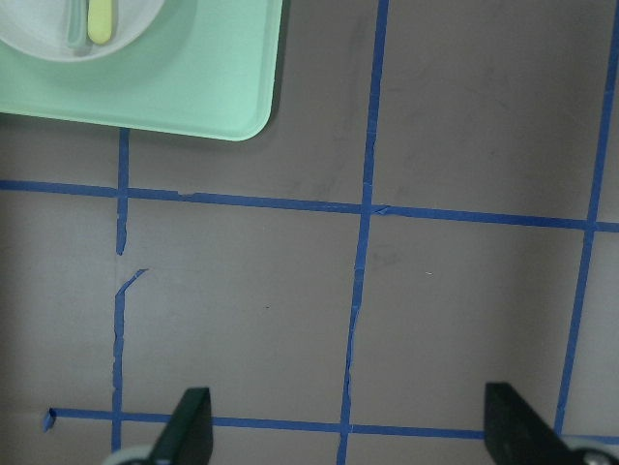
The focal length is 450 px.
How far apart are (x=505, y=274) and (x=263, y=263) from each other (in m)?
0.253

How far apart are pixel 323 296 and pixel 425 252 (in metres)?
0.115

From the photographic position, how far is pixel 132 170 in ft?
1.460

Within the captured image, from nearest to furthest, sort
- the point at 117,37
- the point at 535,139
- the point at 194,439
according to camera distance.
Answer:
1. the point at 194,439
2. the point at 117,37
3. the point at 535,139

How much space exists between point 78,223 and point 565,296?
1.671ft

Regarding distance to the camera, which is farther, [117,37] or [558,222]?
[558,222]

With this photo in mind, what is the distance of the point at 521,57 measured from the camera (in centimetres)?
44.3

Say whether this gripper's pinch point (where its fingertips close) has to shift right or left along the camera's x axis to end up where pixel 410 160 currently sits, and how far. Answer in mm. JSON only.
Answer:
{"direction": "right", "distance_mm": 88}

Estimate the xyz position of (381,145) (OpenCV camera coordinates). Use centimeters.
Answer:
(7.1, -8.8, 45.0)

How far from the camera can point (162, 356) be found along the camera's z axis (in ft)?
1.538

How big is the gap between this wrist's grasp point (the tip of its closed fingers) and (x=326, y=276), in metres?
0.304

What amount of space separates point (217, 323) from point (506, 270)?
1.006 ft

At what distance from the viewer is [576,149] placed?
45.6 cm

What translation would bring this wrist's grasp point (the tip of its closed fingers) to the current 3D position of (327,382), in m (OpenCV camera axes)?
(0.006, 0.100, 0.318)

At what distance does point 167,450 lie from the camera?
11.1 centimetres

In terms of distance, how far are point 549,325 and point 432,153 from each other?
223 millimetres

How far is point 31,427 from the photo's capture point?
18.63 inches

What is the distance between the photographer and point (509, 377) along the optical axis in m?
0.484

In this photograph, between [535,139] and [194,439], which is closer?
[194,439]

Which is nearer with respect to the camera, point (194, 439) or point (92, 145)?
point (194, 439)

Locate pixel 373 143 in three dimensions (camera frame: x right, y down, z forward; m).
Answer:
(0.063, -0.090, 0.449)

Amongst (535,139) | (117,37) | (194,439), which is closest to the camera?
(194,439)

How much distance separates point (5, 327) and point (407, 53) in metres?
0.492

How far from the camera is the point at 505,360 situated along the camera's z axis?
48.2 cm

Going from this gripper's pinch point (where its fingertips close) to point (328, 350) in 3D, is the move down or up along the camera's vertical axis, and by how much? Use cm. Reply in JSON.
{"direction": "down", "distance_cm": 6.4}

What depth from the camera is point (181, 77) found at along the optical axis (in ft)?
1.423

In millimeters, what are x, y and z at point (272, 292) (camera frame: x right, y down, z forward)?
(-40, 60, 464)
